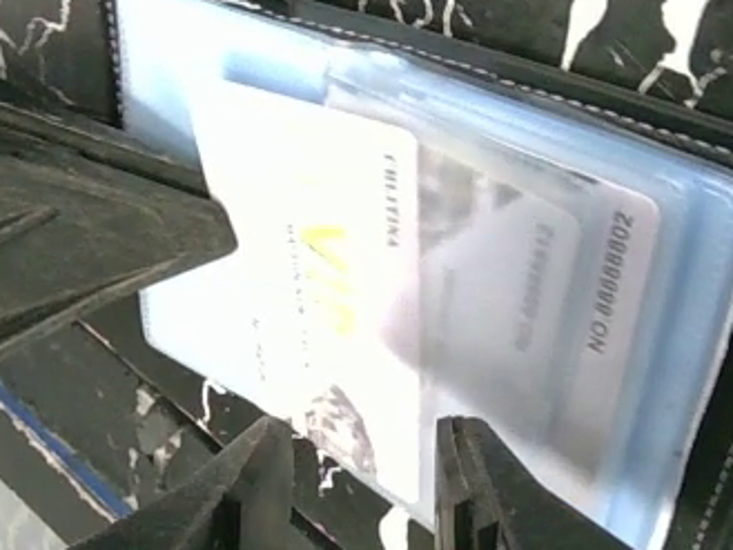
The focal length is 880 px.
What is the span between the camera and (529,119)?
0.14 metres

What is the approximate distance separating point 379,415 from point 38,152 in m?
0.08

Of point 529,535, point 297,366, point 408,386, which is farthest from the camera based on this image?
point 297,366

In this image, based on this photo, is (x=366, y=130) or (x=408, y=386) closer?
(x=366, y=130)

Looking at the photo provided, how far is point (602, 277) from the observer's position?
134mm

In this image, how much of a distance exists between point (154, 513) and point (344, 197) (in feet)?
0.26

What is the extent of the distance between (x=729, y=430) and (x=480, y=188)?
0.182 feet

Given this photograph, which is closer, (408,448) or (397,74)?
(397,74)

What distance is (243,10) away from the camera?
0.573ft

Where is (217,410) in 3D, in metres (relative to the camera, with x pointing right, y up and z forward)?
(-0.041, -0.038, 0.242)

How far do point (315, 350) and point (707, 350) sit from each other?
0.282 feet

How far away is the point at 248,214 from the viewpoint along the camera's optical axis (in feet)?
0.59

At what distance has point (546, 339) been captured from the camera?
5.73 inches

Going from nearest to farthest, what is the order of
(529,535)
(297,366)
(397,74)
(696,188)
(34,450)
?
1. (529,535)
2. (696,188)
3. (397,74)
4. (297,366)
5. (34,450)

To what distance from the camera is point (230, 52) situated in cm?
17.6

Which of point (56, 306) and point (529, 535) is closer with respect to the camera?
point (529, 535)

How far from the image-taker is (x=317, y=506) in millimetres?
228

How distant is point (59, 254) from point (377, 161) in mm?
71

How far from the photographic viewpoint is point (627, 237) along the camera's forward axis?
0.13 metres

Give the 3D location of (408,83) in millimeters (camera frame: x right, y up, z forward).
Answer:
(7, 32, 150)

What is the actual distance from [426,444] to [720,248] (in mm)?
77

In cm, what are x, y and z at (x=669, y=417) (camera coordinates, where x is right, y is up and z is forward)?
(4.8, -2.3, 13.6)

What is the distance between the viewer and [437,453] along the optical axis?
6.06 inches
